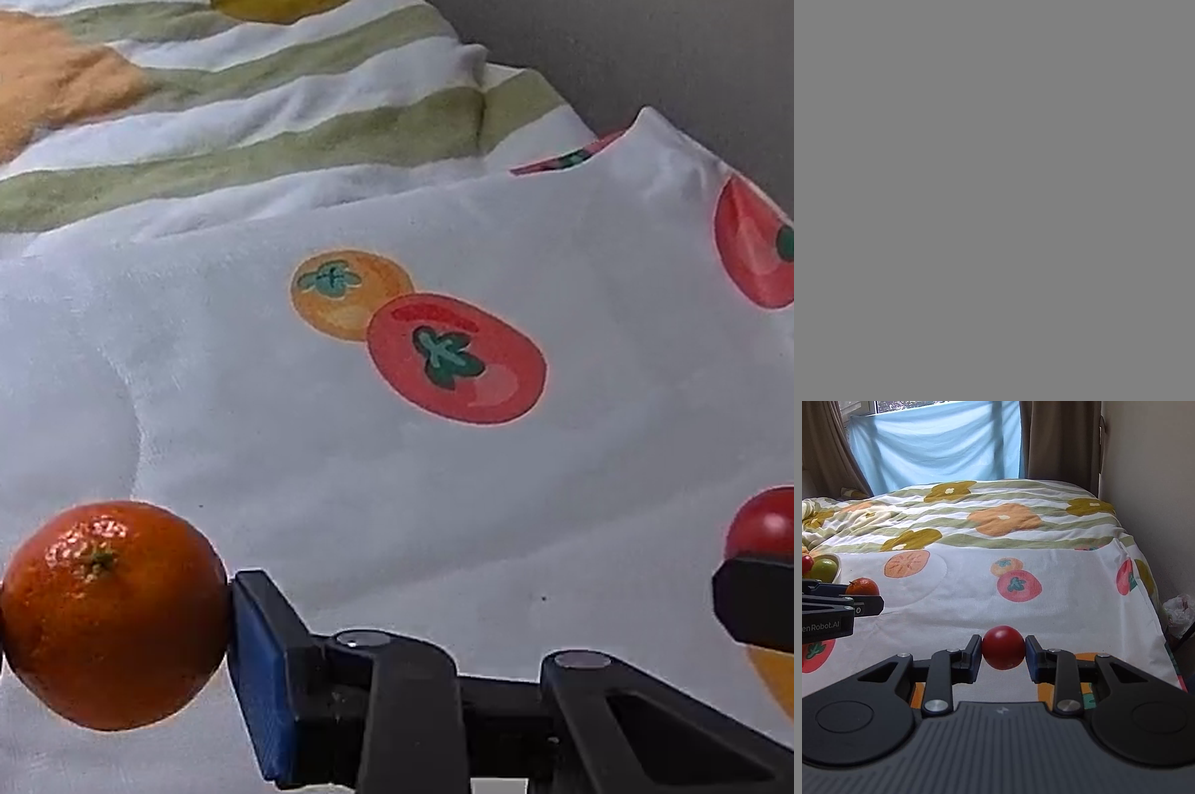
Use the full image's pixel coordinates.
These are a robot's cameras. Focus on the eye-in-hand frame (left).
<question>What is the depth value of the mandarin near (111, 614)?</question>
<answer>132 millimeters</answer>
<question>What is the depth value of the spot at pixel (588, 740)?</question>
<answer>90 millimeters</answer>
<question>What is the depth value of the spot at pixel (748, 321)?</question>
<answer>383 millimeters</answer>
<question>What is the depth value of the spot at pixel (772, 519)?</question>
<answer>202 millimeters</answer>
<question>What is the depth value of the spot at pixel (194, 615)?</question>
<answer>138 millimeters</answer>
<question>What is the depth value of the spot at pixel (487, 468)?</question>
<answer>302 millimeters</answer>
